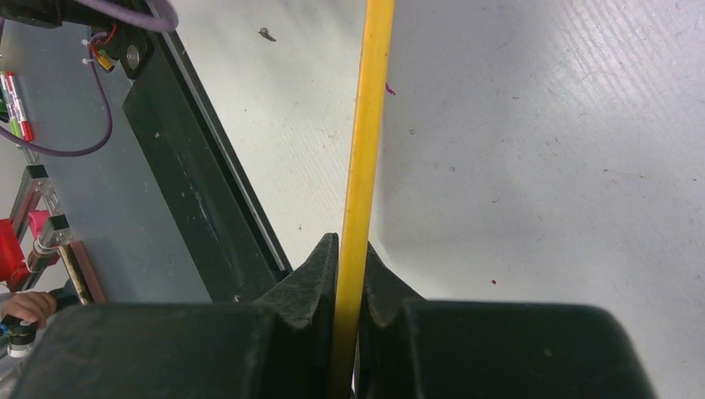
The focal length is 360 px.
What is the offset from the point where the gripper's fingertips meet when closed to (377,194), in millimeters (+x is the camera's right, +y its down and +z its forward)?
(27, -22, 165)

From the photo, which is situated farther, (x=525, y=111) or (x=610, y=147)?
(x=525, y=111)

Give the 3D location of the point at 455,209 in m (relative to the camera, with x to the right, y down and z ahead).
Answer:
(0.081, 0.008, 0.277)

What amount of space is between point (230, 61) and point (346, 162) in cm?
18.0

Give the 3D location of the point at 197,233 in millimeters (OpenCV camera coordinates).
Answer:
(-202, 45, 477)

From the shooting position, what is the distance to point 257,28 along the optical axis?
0.356 m

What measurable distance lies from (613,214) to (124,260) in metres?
0.701

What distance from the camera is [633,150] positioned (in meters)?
0.210

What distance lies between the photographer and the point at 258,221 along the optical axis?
0.414 meters

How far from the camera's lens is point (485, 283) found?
27.5 centimetres

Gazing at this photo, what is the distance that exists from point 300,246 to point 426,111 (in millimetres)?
190

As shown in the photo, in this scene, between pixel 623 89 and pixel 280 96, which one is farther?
pixel 280 96

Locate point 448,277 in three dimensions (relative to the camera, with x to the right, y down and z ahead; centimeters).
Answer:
(8.0, 6.3, 29.1)

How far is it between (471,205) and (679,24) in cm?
15.2

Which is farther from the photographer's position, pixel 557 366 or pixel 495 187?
pixel 495 187

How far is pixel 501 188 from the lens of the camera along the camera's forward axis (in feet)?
0.839

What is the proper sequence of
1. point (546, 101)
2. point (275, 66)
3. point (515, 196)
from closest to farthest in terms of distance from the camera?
point (546, 101), point (515, 196), point (275, 66)

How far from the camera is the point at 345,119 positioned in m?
0.318

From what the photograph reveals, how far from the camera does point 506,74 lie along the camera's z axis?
0.240 m

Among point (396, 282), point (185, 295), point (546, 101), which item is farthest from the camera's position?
point (185, 295)

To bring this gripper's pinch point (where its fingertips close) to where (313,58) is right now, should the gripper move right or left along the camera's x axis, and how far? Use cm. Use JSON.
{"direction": "left", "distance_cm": 3.0}

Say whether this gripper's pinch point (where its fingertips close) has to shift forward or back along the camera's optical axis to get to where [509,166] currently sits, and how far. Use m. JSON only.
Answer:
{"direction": "forward", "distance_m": 0.101}

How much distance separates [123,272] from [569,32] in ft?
2.381

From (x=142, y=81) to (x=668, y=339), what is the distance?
597 millimetres

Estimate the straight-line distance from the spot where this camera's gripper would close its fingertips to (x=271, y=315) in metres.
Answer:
0.109

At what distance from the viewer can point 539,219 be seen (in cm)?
24.5

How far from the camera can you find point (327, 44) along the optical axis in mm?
314
